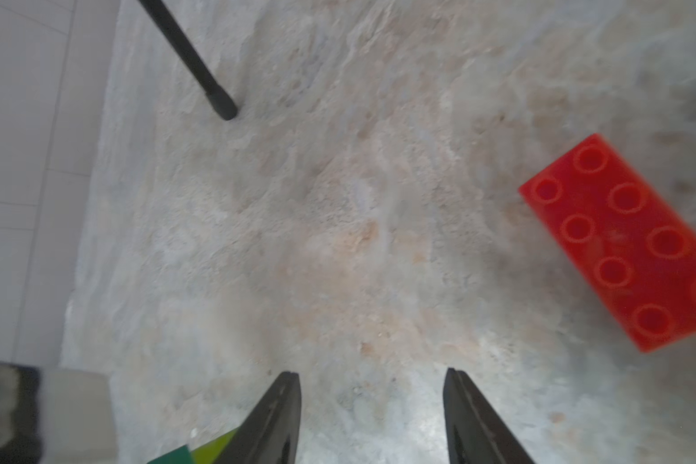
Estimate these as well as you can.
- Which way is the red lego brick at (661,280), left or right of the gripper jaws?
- Right, judging by the image.
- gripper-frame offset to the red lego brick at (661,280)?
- The gripper should go 0.091 m right, 0.028 m up and 0.014 m forward.
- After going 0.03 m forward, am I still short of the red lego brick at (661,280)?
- Nope.
